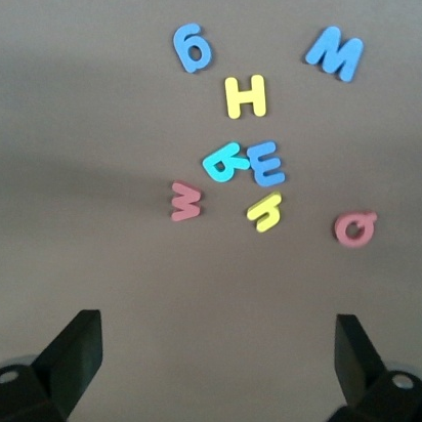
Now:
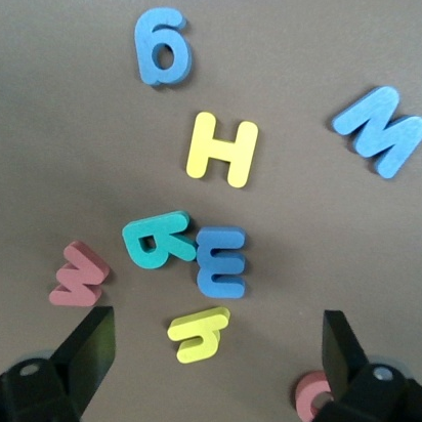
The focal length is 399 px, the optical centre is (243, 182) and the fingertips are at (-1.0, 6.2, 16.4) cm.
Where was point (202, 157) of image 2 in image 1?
[235, 105]
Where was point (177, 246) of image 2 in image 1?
[237, 162]
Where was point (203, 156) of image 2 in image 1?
[236, 104]
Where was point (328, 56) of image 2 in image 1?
[290, 19]
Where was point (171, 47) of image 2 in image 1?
[198, 46]
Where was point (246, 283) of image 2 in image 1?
[284, 171]
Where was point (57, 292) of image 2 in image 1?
[175, 213]
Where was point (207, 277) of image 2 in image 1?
[260, 175]
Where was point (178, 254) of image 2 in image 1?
[239, 167]
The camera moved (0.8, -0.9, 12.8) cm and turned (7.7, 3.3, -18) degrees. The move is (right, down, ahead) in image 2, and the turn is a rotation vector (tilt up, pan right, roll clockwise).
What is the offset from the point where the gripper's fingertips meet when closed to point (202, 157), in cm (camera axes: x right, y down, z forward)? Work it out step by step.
Same point in image 1: (235, 105)
Lens distortion: small
Without the rotation = (235, 105) rotated by (-7.7, -3.3, 18) degrees = (228, 156)
Disparity in x = 228 - 202 = 26 px
Pixels from centre = 228 - 243 = -15 px
Depth = (focal length * move right - pixels from centre * move ahead) / disparity = (399 * 0.8 - (-15) * 12.8) / 26 = (319.2 - (-192)) / 26 = 511.2 / 26 = 19.7 cm
Right of the camera = (x - centre x) * depth / focal length = (202 - 243) * 19.7 / 399 = -2.0 cm
Down from the camera = (y - centre y) * depth / focal length = (157 - 182) * 19.7 / 399 = -1.2 cm
Offset = (right, down, depth) - fingertips = (-2.0, -1.2, 19.7) - (-1.0, 6.2, 16.4) = (-1.0, -7.4, 3.3) cm
Between the fingers? no
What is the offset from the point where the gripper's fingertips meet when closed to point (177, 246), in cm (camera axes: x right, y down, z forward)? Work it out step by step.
Same point in image 1: (237, 162)
Lens distortion: small
Without the rotation = (237, 162) rotated by (-7.7, -3.3, 18) degrees = (212, 210)
Disparity in y = 210 - 246 = -36 px
Pixels from centre = 210 - 182 = 28 px
Depth = (focal length * move down - pixels from centre * move ahead) / disparity = (399 * (-0.9) - 28 * 12.8) / (-36) = (-359.1 - 358.4) / (-36) = -717.5 / (-36) = 19.9 cm
Right of the camera = (x - centre x) * depth / focal length = (177 - 243) * 19.9 / 399 = -3.3 cm
Down from the camera = (y - centre y) * depth / focal length = (246 - 182) * 19.9 / 399 = 3.2 cm
Offset = (right, down, depth) - fingertips = (-3.3, 3.2, 19.9) - (-1.0, 6.2, 16.4) = (-2.3, -3.0, 3.5) cm
Between the fingers? no
